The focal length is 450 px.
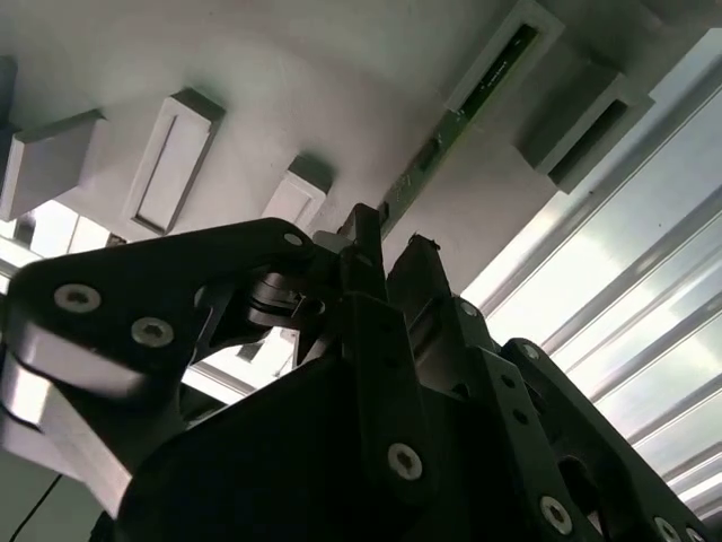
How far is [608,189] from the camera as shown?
0.572 feet

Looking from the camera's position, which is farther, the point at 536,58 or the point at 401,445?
the point at 536,58

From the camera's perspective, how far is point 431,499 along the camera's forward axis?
6.2 cm

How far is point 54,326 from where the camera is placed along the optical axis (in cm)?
6.5

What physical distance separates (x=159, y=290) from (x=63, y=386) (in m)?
0.021

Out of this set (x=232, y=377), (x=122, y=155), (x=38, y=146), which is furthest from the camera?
(x=232, y=377)

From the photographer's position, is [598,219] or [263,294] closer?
[263,294]

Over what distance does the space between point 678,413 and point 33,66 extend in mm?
330

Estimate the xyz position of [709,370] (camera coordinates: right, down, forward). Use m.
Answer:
(0.169, 0.050, 0.214)

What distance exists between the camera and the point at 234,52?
154 millimetres

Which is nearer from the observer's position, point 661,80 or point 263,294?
point 263,294

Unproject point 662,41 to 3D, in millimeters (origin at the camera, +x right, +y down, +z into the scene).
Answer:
(96, -72, 140)

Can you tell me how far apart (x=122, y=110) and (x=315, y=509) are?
164 millimetres

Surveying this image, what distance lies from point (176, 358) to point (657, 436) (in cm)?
26.6

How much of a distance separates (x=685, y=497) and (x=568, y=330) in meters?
0.152

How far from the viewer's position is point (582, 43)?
0.143m

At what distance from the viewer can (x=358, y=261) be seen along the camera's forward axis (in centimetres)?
11.8

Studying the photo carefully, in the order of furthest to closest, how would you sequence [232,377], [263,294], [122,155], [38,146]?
[232,377]
[122,155]
[38,146]
[263,294]

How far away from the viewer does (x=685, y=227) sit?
0.179m

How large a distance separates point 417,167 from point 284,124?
0.169 feet

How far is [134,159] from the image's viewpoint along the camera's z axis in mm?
177

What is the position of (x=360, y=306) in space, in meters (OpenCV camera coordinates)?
(0.000, 0.008, 0.096)

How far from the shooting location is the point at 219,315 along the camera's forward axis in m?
0.099
